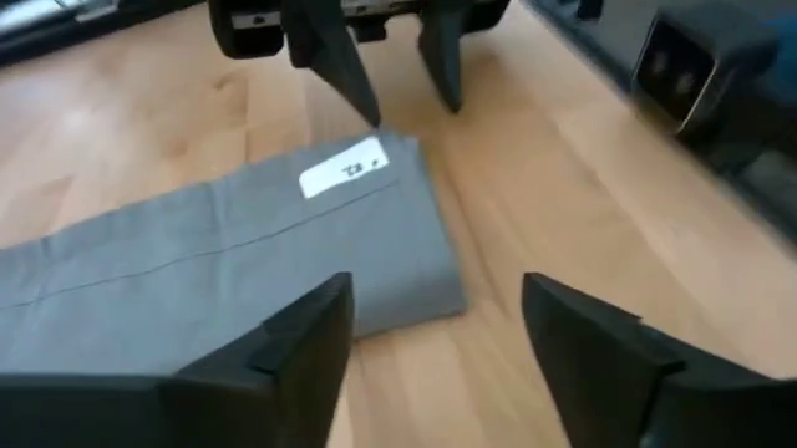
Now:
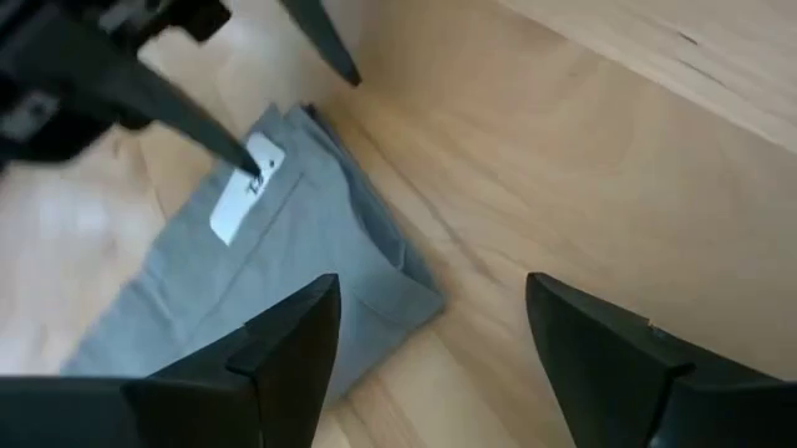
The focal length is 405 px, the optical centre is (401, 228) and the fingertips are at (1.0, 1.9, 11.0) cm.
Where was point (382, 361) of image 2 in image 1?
[401, 327]
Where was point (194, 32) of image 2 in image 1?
[360, 36]
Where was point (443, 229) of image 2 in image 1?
[480, 265]
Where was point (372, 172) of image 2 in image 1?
[443, 200]
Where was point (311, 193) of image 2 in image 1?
[397, 195]
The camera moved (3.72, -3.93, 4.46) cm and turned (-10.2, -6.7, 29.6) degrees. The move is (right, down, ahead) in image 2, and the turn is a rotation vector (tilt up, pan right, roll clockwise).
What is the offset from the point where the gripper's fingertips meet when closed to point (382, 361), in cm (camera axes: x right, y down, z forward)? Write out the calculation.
Match in image 1: (401, 327)
Lens distortion: small
Corrected for the turn = (401, 327) rotated by (10.2, 6.7, -29.6) degrees = (476, 232)
Disparity in y = 232 - 361 = -129 px
Pixels from centre = 232 - 228 = 4 px
Depth = (focal length * move down - pixels from centre * move ahead) / disparity = (405 * (-3.93) - 4 * 4.46) / (-129) = (-1591.65 - 17.84) / (-129) = -1609.49 / (-129) = 12.5 cm
Right of the camera = (x - centre x) * depth / focal length = (382 - 401) * 12.5 / 405 = -0.6 cm
Down from the camera = (y - centre y) * depth / focal length = (361 - 228) * 12.5 / 405 = 4.1 cm
Offset = (right, down, depth) - fingertips = (-0.6, 4.1, 12.5) - (1.0, 1.9, 11.0) = (-1.6, 2.2, 1.5) cm
Between the fingers? no
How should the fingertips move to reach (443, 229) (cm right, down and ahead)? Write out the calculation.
Match in image 1: (480, 265)
Lens distortion: small
Corrected for the turn = (480, 265) rotated by (10.2, 6.7, -29.6) degrees = (519, 138)
Disparity in y = 138 - 229 = -91 px
Pixels from centre = 138 - 228 = -90 px
Depth = (focal length * move down - pixels from centre * move ahead) / disparity = (405 * (-3.93) - (-90) * 4.46) / (-91) = (-1591.65 - (-401.4)) / (-91) = -1190.25 / (-91) = 13.1 cm
Right of the camera = (x - centre x) * depth / focal length = (443 - 401) * 13.1 / 405 = 1.4 cm
Down from the camera = (y - centre y) * depth / focal length = (229 - 228) * 13.1 / 405 = 0.0 cm
Offset = (right, down, depth) - fingertips = (1.4, 0.0, 13.1) - (1.0, 1.9, 11.0) = (0.4, -1.9, 2.1) cm
Between the fingers? no
